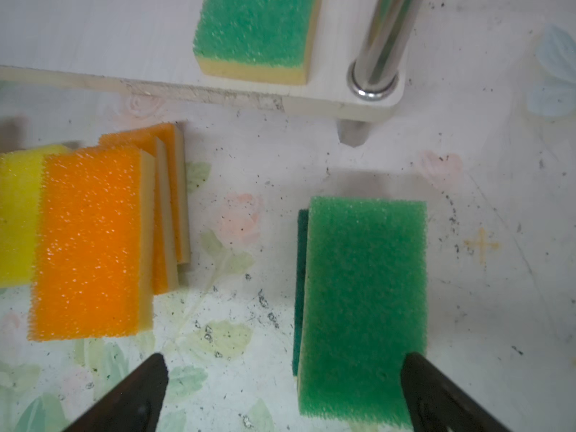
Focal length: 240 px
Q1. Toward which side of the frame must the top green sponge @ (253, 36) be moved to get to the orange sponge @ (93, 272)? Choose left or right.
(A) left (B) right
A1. A

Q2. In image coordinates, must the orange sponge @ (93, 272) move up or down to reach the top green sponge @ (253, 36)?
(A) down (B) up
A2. B

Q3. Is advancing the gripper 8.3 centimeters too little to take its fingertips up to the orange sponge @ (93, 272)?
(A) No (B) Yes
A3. A

